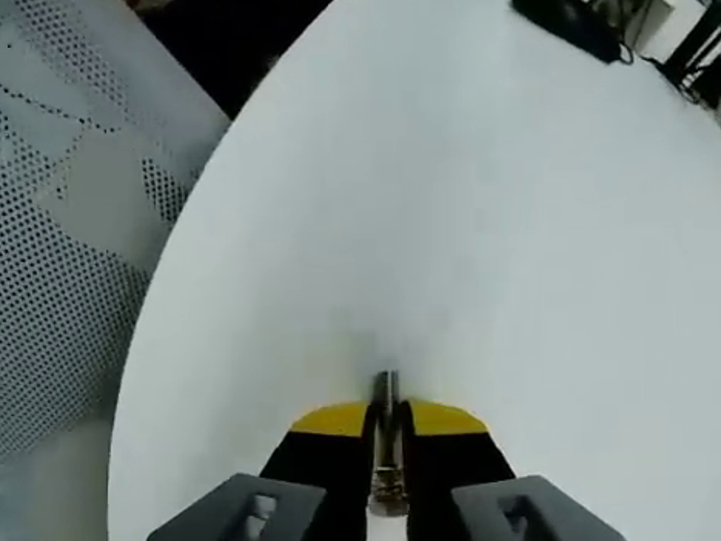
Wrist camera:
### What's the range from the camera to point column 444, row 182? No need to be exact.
Approx. 15 centimetres

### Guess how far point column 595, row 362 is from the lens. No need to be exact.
Approx. 13 centimetres

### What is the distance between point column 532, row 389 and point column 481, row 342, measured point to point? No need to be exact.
Approx. 3 centimetres

